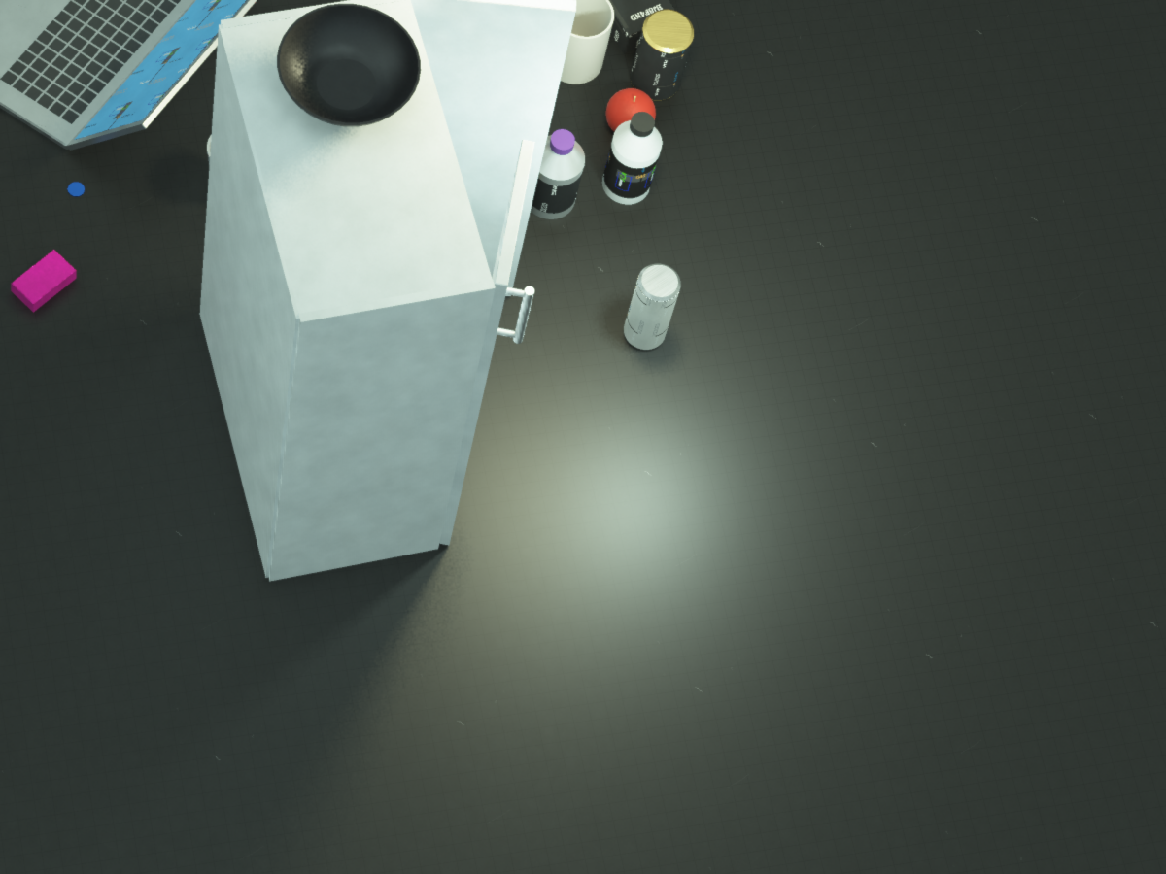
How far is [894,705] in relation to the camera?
418.8 centimetres

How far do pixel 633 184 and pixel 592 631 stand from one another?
1.976 ft

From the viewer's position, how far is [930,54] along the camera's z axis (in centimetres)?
462.1

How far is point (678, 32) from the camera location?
14.559 feet

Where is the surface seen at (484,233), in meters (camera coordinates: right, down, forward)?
(-0.120, -0.247, 4.232)

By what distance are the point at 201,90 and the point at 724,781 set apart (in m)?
1.123

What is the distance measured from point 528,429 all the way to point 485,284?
26.75 inches

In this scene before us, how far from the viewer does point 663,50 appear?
442.6 cm

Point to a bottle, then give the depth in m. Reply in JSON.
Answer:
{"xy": [632, 159], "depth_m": 4.362}

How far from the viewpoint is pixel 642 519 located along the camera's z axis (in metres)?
4.257

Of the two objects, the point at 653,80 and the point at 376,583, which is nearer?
the point at 376,583

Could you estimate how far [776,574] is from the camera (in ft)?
13.933

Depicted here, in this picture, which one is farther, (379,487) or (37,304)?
(37,304)

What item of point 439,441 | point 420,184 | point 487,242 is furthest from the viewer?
point 487,242

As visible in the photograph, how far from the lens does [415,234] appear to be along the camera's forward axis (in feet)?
11.965

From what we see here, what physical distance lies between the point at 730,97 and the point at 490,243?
0.473 metres

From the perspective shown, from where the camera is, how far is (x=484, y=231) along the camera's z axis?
13.872 ft

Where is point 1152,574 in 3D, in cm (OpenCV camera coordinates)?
(70.6, 17.0, 431.4)
